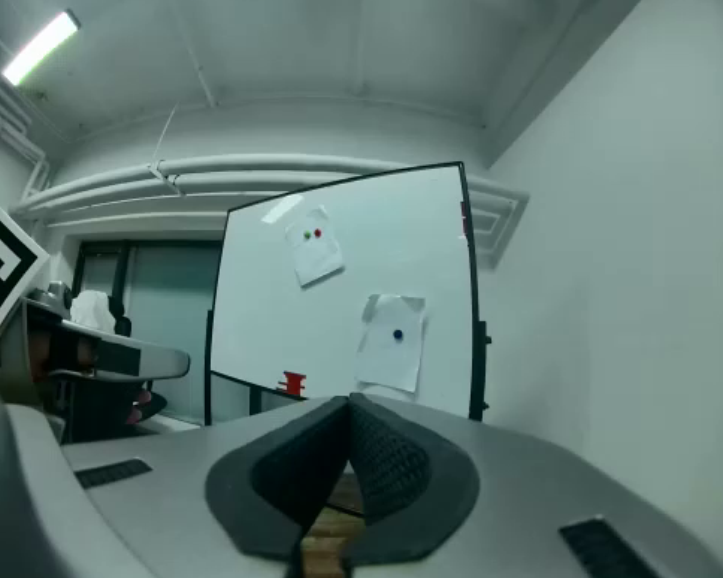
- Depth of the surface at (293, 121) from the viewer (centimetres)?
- The camera is 172.0 centimetres from the surface at (293, 121).
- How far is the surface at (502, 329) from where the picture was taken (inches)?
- It's about 63.7 inches away.
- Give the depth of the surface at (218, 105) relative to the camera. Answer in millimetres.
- Around 1644 millimetres.
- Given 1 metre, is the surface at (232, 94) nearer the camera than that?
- No
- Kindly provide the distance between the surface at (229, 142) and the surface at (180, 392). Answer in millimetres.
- Looks like 2297 millimetres.
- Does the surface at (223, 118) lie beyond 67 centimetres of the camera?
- Yes
